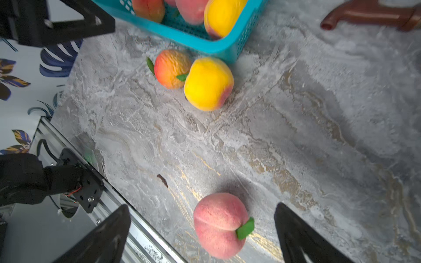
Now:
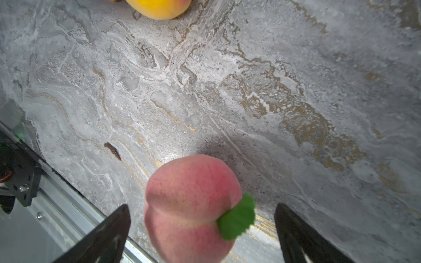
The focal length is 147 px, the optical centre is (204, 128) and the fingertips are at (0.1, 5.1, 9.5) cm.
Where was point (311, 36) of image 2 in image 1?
[289, 133]
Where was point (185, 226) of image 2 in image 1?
[221, 230]
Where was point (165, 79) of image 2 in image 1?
[203, 140]
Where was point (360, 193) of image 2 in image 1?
[314, 225]
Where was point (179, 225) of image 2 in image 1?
[218, 229]
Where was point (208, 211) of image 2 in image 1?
[232, 224]
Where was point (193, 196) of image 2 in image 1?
[226, 216]
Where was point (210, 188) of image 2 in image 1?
[233, 213]
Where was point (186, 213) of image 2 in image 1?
[222, 224]
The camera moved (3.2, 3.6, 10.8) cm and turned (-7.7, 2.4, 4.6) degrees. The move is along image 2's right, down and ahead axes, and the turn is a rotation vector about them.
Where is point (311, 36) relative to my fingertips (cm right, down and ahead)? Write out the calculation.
In image 1: (289, 133)
Lens distortion: small, but non-square pixels can throw off triangulation
Estimated depth ≈ 12.1 cm
Right of the camera ≈ 8.9 cm
Down from the camera ≈ -7.1 cm
From the fingertips = (right, down, depth) - fingertips = (8.9, -7.1, 12.1) - (0.1, 5.1, 9.5) = (8.8, -12.2, 2.6) cm
Would the fingertips close on that exact spot? no
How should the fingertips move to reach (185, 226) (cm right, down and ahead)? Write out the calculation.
In image 1: (221, 230)
Lens distortion: small
Corrected for the turn = (221, 230) rotated by (7.7, -2.4, -4.6) degrees = (220, 201)
Shift in x = 220 - 185 = 35 px
Pixels from centre = 220 - 204 = 16 px
Depth = (focal length * move right - pixels from centre * move ahead) / shift = (147 * 3.2 - 16 * 10.8) / 35 = (470.4 - 172.8) / 35 = 297.6 / 35 = 8.5 cm
Right of the camera ≈ -1.0 cm
Down from the camera ≈ 5.2 cm
From the fingertips = (right, down, depth) - fingertips = (-1.0, 5.2, 8.5) - (0.1, 5.1, 9.5) = (-1.1, 0.1, -1.0) cm
Would the fingertips close on that exact spot? yes
